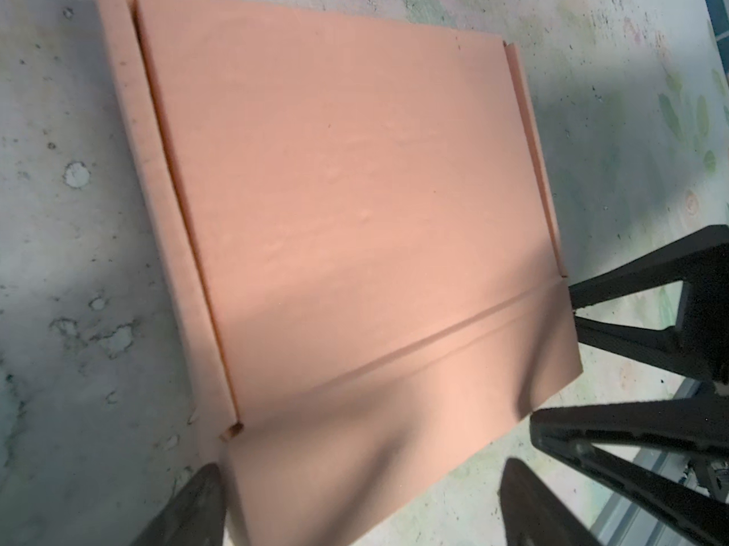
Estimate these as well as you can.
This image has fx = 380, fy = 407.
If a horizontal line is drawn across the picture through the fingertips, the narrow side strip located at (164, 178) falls above it.
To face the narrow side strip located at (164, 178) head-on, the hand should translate 4.4 cm to the left and 6.3 cm up.
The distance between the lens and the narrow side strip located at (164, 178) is 8.9 cm.
